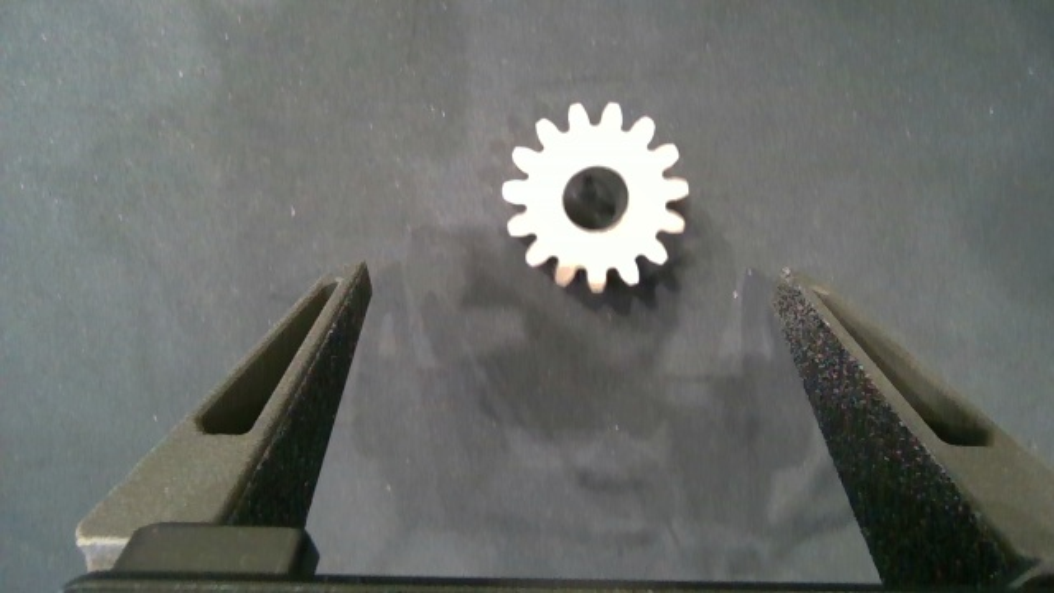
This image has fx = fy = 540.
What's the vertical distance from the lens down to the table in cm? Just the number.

14.7

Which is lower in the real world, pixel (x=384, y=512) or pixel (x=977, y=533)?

pixel (x=384, y=512)

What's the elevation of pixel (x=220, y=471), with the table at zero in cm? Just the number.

8.1

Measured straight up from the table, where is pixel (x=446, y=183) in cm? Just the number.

0.0

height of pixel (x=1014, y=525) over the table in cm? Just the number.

8.7

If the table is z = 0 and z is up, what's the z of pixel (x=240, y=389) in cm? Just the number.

6.4

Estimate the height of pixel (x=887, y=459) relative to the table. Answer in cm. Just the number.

6.8

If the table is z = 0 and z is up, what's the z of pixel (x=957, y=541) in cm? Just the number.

8.3

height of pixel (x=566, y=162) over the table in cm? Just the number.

2.2

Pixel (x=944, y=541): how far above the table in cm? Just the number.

8.1

